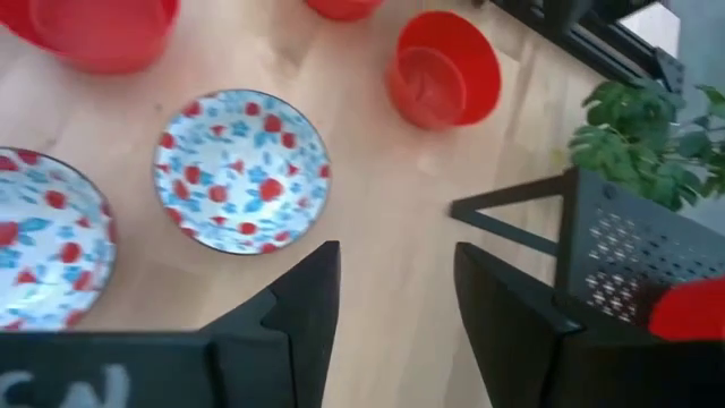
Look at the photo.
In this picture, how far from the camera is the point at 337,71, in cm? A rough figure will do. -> 36 centimetres
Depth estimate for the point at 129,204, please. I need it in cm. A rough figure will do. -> 28 centimetres
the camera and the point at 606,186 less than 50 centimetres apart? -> yep
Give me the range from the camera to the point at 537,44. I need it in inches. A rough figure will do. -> 19 inches
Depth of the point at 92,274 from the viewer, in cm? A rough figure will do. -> 24 centimetres
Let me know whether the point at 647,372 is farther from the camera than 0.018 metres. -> yep
